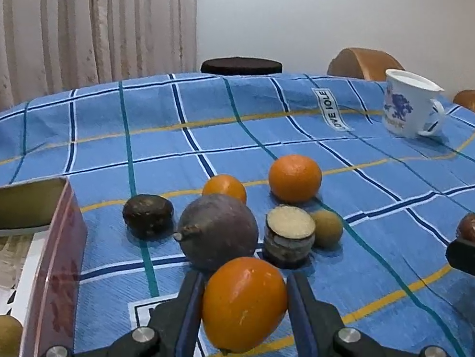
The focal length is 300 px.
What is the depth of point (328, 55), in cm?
228.5
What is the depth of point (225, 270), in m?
0.114
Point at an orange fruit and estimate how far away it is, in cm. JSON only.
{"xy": [246, 295], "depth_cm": 10.4}
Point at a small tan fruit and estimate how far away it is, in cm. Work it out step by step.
Position in the image: (329, 228)
Edges: (325, 210), (330, 247)
Apparent span = sqrt((330 - 325)**2 + (247 - 210)**2) = 37 px
Actual span ~ 2.7 cm
Distance = focal length * actual span / apparent span = 300 * 2.7 / 37 = 21.9 cm
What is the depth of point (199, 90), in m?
0.401
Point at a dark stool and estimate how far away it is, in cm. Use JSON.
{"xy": [233, 65], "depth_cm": 195.8}
